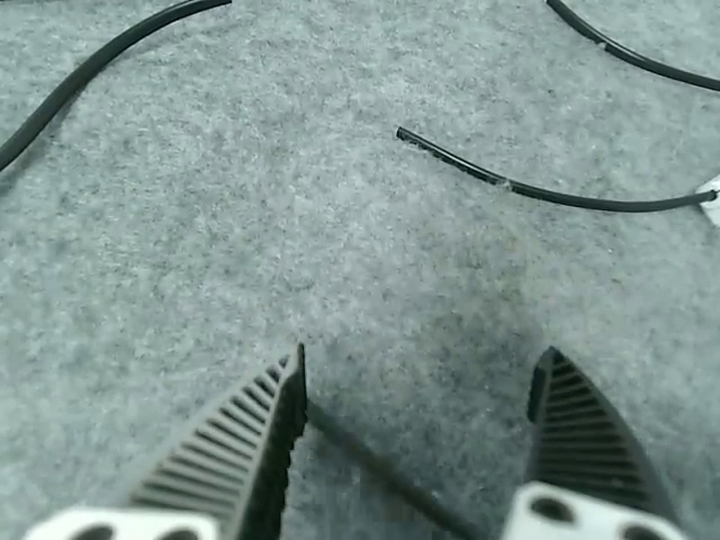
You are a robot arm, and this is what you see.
Point (x=452, y=206) lies at roughly 19.4 centimeters from the camera.
Checking point (x=88, y=224) against point (x=668, y=167), the farther from the camera turns out to be point (x=668, y=167).
Seen from the camera, point (x=404, y=192) lies at a depth of 19.2 centimeters.
From the lens, point (x=235, y=300) is about 16.7 centimeters away.
Point (x=525, y=154) lies at roughly 21.1 centimeters from the camera.
From point (x=452, y=206) to point (x=525, y=154) it is 4.4 centimeters.
Seen from the camera, point (x=469, y=150) lies at a depth of 20.7 centimeters.
The straight-line distance between point (x=404, y=192) and point (x=88, y=224) is 11.1 centimeters.
